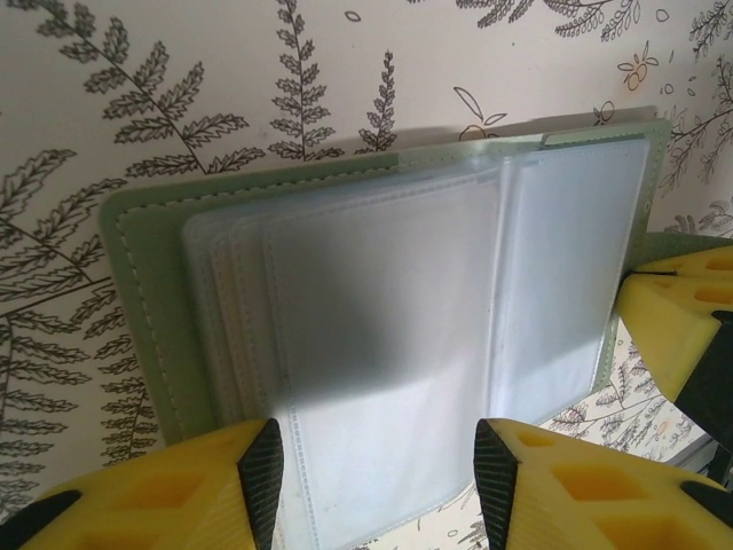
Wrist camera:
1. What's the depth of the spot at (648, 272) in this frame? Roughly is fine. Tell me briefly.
About 153 millimetres.
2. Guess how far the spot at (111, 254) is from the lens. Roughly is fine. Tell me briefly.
Depth: 76 millimetres.
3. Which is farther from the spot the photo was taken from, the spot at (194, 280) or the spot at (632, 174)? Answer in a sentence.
That would be the spot at (632, 174).
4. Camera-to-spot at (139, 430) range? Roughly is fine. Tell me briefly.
Estimated at 90 millimetres.
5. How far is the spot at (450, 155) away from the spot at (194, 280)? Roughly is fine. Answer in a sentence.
That's roughly 64 millimetres.
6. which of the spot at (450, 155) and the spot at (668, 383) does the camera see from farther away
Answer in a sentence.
The spot at (668, 383), it's more distant.
